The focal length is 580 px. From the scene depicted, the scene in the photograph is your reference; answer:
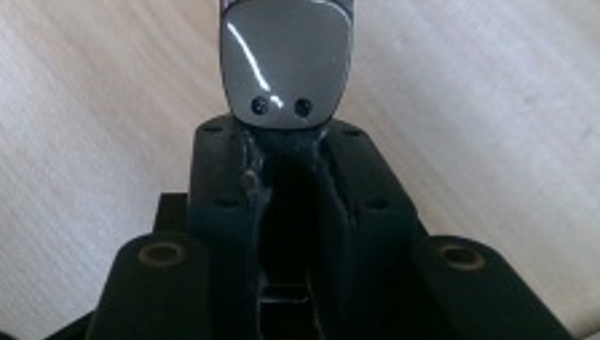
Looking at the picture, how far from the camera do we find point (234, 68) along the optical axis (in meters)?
0.086

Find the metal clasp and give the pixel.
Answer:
(285,57)

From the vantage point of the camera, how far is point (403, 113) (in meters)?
0.176

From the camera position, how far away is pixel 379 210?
3.07 inches

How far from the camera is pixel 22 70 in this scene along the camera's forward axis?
0.529ft

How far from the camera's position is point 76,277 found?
169mm

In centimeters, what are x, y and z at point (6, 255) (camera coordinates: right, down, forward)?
(-8.7, 2.6, 16.6)

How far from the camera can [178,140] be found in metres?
0.169

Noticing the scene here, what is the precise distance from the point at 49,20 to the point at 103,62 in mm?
20

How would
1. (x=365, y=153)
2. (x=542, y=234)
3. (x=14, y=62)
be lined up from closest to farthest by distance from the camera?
(x=365, y=153)
(x=14, y=62)
(x=542, y=234)

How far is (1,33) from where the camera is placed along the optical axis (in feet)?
0.523

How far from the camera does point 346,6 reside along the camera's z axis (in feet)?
0.280

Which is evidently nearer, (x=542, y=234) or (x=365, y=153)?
(x=365, y=153)

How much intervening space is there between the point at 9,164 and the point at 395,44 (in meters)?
0.119

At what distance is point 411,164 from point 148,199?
0.078m

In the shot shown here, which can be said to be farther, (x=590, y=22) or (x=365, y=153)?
(x=590, y=22)

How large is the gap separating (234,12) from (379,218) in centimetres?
3.5

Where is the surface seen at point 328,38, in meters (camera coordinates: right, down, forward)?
(0.004, -0.019, 0.086)
